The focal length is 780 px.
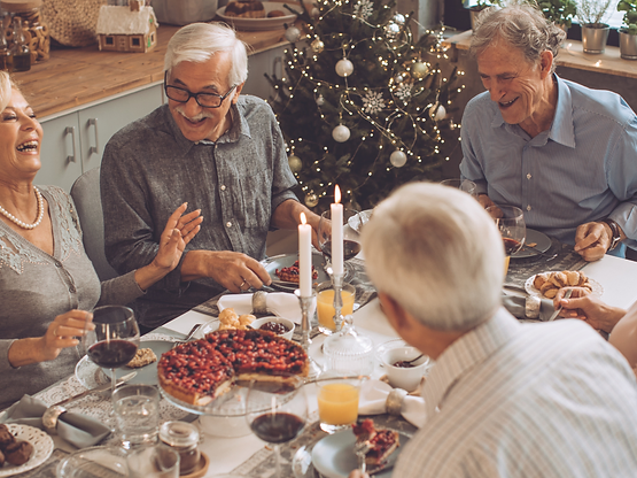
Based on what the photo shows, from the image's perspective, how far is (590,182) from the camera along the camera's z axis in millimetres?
2497

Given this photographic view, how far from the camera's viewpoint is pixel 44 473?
139 cm

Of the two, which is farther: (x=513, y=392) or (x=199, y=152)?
(x=199, y=152)

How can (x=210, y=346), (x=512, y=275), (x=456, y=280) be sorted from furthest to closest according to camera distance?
1. (x=512, y=275)
2. (x=210, y=346)
3. (x=456, y=280)

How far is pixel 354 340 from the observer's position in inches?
68.7

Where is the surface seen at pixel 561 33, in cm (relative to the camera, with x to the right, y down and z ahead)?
(79, -66, 249)

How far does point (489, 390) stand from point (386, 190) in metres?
2.84

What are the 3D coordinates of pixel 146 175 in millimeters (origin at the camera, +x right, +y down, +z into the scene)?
(-508, -188, 2317)

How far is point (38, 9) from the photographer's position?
13.2ft

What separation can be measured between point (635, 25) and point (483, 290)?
3.13 metres

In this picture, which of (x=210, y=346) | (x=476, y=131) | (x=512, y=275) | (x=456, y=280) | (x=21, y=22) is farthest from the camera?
(x=21, y=22)

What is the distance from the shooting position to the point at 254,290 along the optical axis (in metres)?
2.08

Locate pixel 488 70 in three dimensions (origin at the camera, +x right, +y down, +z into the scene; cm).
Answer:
(54, -53, 246)

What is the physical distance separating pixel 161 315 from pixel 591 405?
5.03ft

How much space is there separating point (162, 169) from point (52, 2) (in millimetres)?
2209

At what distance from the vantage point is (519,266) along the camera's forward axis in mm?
2218

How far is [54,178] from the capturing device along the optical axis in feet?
11.4

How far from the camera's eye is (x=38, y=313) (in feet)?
6.45

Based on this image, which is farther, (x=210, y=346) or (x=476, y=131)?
(x=476, y=131)

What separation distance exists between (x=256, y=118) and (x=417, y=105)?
4.21 feet

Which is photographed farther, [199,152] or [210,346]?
[199,152]

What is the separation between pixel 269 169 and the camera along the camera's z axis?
2.60 metres

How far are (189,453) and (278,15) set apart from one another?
364cm
